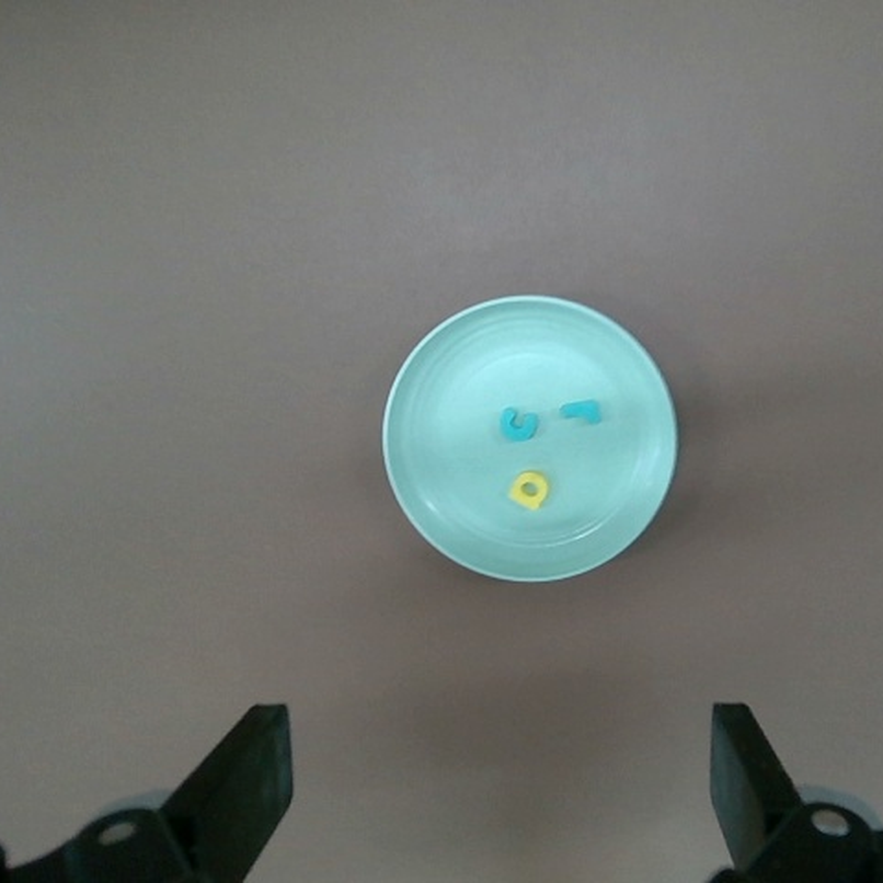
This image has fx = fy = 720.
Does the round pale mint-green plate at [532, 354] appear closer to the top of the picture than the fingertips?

Yes

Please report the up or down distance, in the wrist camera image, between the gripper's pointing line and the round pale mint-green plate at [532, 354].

Up: 9.9 centimeters

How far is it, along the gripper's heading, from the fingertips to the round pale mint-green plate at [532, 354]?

33.4 centimeters

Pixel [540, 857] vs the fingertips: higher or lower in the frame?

Lower

